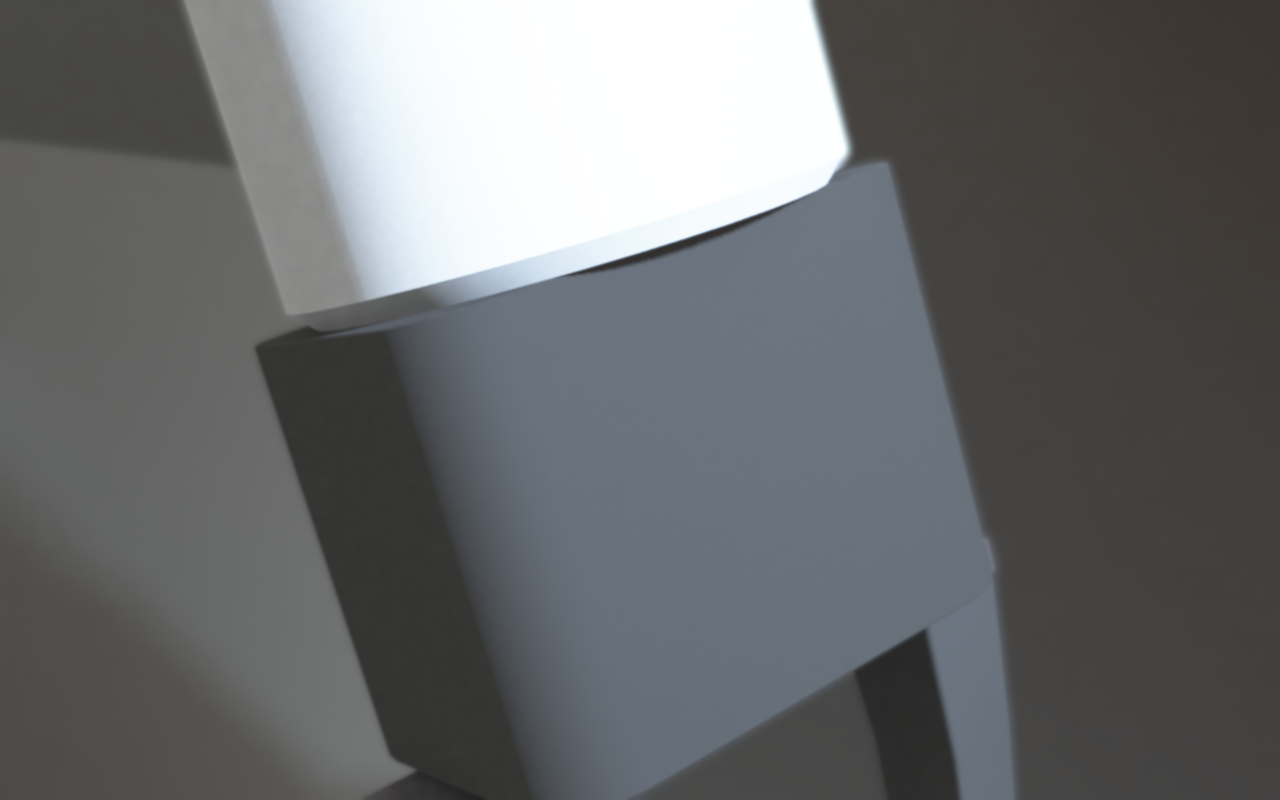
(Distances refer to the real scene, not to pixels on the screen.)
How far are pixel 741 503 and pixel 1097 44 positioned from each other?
3.32 meters

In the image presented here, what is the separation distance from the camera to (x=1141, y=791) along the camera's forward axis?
5.170 ft

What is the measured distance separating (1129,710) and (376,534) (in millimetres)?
1625

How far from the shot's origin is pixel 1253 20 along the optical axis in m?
3.36

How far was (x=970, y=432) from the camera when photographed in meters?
2.10

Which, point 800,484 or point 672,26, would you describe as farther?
point 800,484

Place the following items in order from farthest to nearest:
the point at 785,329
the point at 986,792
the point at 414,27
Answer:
the point at 986,792, the point at 785,329, the point at 414,27

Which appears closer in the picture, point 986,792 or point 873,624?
point 873,624

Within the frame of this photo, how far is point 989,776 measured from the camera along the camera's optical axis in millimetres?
228

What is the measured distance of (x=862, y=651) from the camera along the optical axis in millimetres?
189

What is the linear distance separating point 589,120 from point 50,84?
3318 millimetres

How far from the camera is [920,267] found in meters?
2.48

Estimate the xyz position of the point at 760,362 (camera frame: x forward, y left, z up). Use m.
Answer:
(0.181, -0.014, 0.004)

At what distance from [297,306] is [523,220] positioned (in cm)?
3.6

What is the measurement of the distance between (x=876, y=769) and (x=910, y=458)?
1478mm

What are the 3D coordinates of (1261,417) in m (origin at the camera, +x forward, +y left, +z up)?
(2.119, -0.864, -0.024)

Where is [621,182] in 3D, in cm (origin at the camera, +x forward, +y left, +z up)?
(16.2, 0.2, 2.3)

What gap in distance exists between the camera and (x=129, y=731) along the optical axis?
434mm

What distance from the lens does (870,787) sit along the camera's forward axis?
1587 mm

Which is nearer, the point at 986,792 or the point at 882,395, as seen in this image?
the point at 882,395

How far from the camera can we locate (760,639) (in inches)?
7.10

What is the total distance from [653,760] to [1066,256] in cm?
244.9

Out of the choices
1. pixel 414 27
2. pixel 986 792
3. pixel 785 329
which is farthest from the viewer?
pixel 986 792
